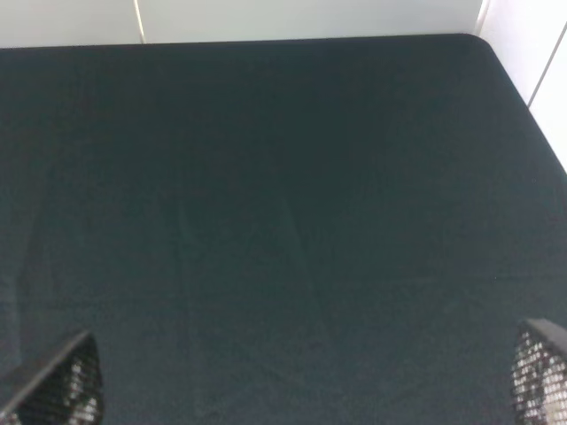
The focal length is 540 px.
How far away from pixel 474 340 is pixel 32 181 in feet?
1.297

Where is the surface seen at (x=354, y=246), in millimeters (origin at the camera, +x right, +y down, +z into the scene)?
(59, 28, 455)

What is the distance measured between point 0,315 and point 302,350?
0.222 m

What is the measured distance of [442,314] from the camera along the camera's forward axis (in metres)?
0.414

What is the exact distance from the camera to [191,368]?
377 millimetres

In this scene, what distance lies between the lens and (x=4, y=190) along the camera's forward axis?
480 millimetres

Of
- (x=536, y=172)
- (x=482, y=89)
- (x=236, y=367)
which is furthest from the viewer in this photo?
(x=482, y=89)

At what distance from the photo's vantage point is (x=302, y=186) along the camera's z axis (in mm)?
499

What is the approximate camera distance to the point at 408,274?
0.438 meters

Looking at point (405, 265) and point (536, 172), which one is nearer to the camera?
point (405, 265)

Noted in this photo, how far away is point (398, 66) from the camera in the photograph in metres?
0.636

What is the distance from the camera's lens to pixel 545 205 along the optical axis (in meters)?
0.496

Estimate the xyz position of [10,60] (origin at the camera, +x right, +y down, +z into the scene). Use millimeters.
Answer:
(-308, -171, 610)

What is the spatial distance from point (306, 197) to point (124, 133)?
0.195 meters

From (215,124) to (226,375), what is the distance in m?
0.272

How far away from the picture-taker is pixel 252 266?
1.432ft

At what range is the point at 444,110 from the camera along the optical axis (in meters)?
0.584

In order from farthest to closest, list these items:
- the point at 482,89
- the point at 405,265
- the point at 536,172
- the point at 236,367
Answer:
the point at 482,89, the point at 536,172, the point at 405,265, the point at 236,367

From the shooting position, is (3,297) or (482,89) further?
(482,89)

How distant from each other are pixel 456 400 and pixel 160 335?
0.211 meters

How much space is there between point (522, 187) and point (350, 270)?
19.7cm

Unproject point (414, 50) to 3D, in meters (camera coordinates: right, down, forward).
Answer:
(0.157, -0.200, 0.663)

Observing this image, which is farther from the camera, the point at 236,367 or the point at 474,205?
the point at 474,205
